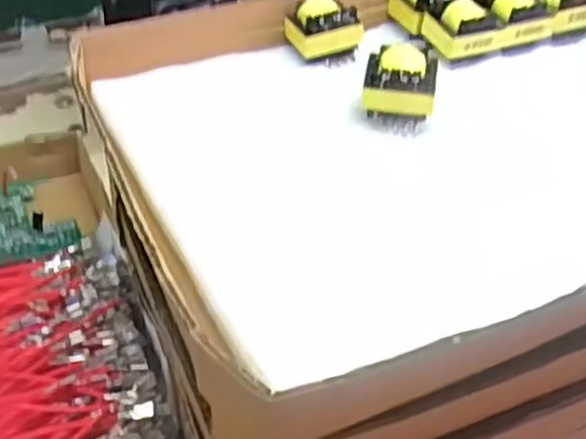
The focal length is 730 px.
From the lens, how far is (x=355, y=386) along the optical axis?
0.711 feet

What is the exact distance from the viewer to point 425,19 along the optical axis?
40.0 centimetres

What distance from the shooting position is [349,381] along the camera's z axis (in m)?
0.214

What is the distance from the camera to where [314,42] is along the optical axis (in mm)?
383

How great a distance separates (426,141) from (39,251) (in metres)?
0.225

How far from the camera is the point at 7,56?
554 millimetres

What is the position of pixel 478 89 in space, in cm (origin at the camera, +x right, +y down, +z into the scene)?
(9.4, -6.6, 37.7)

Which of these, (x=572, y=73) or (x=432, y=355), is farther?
(x=572, y=73)

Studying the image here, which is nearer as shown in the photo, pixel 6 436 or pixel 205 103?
pixel 6 436

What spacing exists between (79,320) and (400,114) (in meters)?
0.184

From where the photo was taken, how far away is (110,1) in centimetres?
48.1

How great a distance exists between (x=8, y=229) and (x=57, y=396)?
14.1cm

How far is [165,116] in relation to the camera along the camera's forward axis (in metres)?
0.362

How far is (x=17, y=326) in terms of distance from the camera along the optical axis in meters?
0.348

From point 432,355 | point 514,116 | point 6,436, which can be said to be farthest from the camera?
point 514,116

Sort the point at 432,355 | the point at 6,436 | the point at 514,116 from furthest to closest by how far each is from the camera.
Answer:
the point at 514,116 → the point at 6,436 → the point at 432,355

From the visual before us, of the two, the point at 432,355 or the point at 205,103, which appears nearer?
the point at 432,355

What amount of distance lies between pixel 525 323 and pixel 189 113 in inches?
7.81

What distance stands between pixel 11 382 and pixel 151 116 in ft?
0.466

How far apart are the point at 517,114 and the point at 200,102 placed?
157 mm

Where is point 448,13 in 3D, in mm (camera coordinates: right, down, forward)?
(82, -109, 390)

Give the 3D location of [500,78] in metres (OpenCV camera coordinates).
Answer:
(0.108, -0.074, 0.387)

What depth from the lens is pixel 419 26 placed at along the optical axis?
40.4 cm
